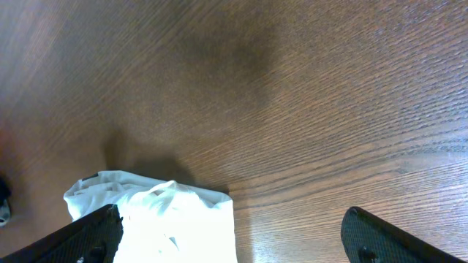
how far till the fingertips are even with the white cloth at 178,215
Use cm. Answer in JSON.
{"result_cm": 10.9}
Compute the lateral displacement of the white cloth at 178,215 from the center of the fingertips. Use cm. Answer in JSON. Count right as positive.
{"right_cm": -5.5}
